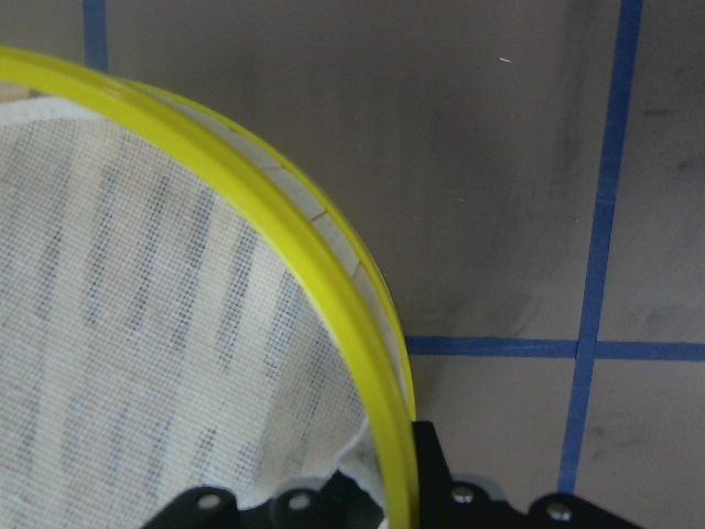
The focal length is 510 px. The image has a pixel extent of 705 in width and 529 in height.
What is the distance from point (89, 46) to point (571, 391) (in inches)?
11.25

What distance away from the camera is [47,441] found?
0.493 feet

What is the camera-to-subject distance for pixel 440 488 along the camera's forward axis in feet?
0.386

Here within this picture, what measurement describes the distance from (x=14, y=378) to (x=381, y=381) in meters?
0.113

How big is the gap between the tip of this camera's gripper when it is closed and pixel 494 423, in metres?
0.128

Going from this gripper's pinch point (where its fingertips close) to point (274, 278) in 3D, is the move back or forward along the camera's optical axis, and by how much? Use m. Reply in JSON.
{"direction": "back", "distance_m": 0.021}

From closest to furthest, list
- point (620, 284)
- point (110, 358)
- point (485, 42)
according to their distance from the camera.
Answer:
point (110, 358) → point (485, 42) → point (620, 284)

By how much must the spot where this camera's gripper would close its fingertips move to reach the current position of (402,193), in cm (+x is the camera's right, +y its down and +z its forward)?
(1.1, -9.2, 8.3)

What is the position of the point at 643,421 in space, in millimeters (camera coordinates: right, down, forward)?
(154, 82, 270)

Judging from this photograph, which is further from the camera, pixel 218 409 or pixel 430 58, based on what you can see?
pixel 430 58

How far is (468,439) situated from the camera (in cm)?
27.1

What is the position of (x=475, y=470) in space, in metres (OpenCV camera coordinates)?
(0.065, 0.110, 0.275)

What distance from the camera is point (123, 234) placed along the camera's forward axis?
14.0 cm

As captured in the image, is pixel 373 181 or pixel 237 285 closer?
pixel 237 285

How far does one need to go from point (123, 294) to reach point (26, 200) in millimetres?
36

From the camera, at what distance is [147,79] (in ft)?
0.758

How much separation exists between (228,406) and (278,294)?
0.037 m

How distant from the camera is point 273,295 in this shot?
14.1cm

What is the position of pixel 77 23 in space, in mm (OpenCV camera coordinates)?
(-122, -107, 225)

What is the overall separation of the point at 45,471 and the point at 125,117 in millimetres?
113

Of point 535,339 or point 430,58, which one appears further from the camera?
point 535,339

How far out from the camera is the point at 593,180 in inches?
9.56

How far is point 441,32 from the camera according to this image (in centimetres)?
22.8

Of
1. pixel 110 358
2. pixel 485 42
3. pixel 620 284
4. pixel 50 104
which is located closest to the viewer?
pixel 50 104

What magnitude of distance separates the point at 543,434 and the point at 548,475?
0.025m

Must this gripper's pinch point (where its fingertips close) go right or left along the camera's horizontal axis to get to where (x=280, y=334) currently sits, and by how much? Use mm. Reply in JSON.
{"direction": "left", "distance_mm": 33}

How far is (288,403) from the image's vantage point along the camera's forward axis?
5.78 inches
